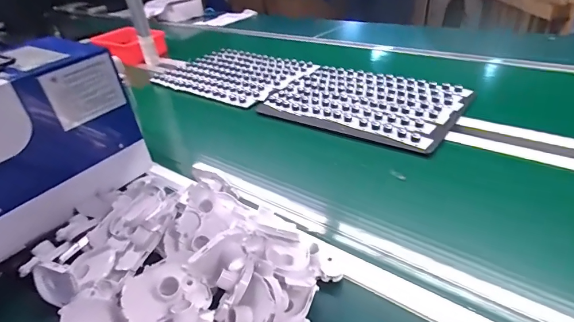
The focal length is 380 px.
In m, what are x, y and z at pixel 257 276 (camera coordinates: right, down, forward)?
(-0.037, 0.147, 0.476)

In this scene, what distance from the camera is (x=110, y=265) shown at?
22.26 inches

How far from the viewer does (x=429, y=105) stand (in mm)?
924

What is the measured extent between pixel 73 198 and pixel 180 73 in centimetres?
66.6

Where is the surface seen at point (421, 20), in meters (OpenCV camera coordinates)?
(0.899, -0.940, 2.511)

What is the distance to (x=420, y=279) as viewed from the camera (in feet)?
1.776

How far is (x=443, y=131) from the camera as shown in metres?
0.833

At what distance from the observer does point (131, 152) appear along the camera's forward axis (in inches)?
29.61

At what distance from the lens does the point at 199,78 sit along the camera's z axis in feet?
3.974

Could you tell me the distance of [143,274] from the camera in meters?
0.489

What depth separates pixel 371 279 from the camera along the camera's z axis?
54.4 cm

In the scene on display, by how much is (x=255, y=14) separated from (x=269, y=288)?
1.811 metres

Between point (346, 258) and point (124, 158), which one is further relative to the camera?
point (124, 158)

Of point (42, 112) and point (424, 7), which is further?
point (424, 7)

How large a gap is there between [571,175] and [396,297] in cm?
40.7

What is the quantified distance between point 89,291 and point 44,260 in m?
0.104

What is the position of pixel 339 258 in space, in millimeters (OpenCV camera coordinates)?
(80, 147, 569)

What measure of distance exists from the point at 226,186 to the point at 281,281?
271 mm

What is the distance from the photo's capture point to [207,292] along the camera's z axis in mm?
488

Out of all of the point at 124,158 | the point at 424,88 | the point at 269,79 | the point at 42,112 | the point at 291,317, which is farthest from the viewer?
the point at 269,79

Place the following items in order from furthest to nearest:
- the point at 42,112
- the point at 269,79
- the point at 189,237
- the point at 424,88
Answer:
1. the point at 269,79
2. the point at 424,88
3. the point at 42,112
4. the point at 189,237

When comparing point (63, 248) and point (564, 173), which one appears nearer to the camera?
point (63, 248)

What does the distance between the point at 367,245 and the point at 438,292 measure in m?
0.120
